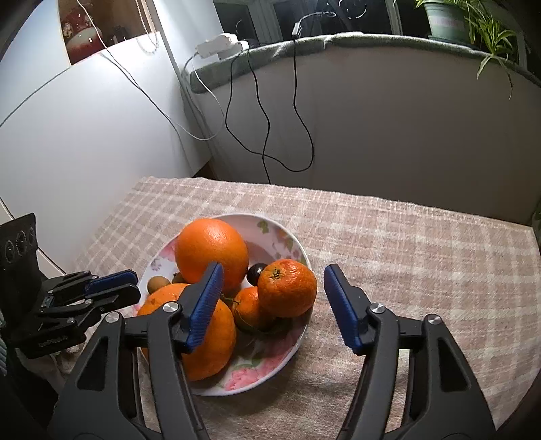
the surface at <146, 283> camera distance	18.6 centimeters.
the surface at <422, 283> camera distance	14.4 centimeters.
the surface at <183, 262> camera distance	15.9 centimeters.
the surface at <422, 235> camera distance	17.6 centimeters.
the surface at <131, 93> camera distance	40.2 centimeters.
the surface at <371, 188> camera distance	53.4 centimeters.
